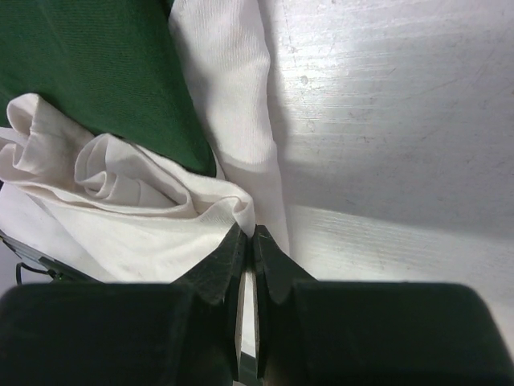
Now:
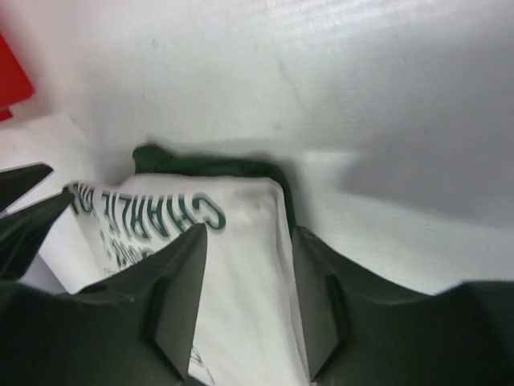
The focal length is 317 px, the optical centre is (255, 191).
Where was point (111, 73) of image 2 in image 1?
out of view
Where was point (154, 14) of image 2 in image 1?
out of view
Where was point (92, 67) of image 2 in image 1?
out of view
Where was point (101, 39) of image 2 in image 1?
out of view
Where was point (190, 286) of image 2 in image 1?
on the gripper
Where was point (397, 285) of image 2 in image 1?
on the gripper
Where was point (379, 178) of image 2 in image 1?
out of view
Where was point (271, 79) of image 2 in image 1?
out of view
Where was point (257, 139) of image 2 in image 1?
out of view
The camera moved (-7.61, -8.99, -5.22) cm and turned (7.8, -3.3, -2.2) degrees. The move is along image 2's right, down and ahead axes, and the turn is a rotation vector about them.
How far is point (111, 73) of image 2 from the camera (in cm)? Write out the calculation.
In image 1: out of view, so can't triangulate
Estimated depth ≈ 21.1 cm
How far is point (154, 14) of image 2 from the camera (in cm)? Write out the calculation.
In image 1: out of view, so can't triangulate
Estimated depth ≈ 16.5 cm
